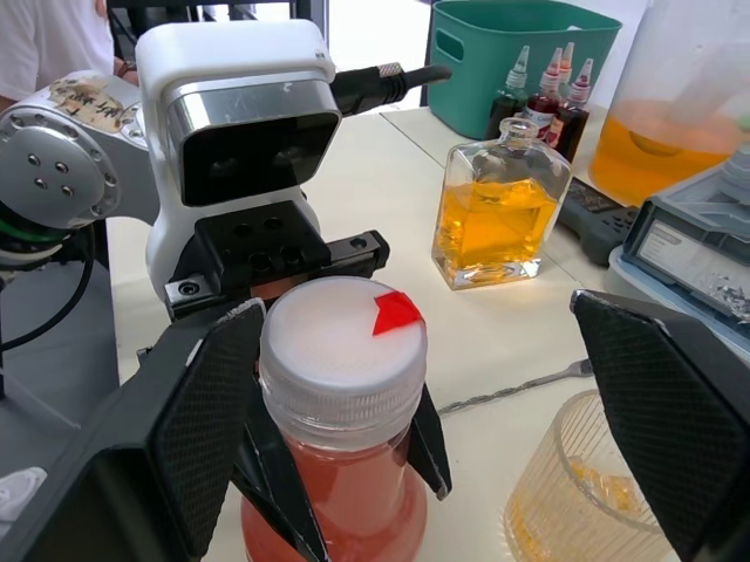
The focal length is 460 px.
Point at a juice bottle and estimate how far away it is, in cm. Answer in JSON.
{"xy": [342, 385], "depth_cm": 9.1}
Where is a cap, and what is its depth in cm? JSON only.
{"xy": [517, 76], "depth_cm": 53.2}
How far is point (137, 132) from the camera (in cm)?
18.9
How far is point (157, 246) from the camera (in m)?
0.150
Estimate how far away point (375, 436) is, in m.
0.098
